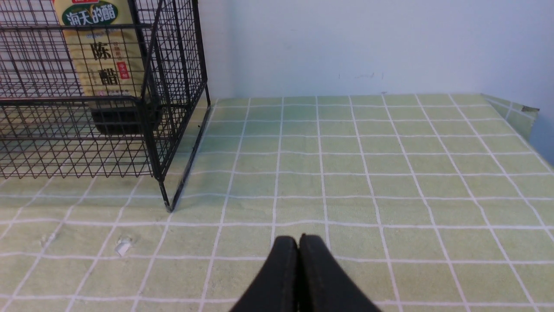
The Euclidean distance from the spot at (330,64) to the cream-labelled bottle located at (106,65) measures 30.9 cm.
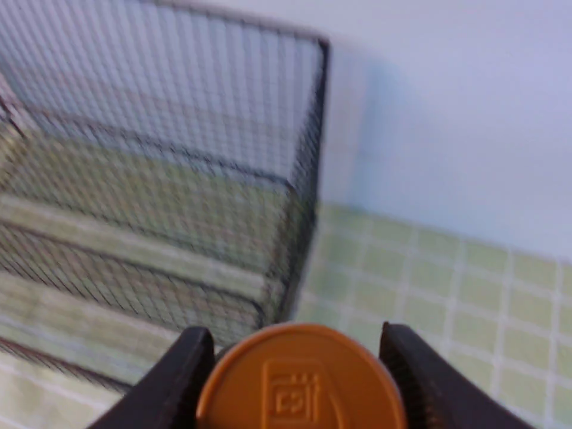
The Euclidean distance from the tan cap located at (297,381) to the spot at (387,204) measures 50.6 cm.
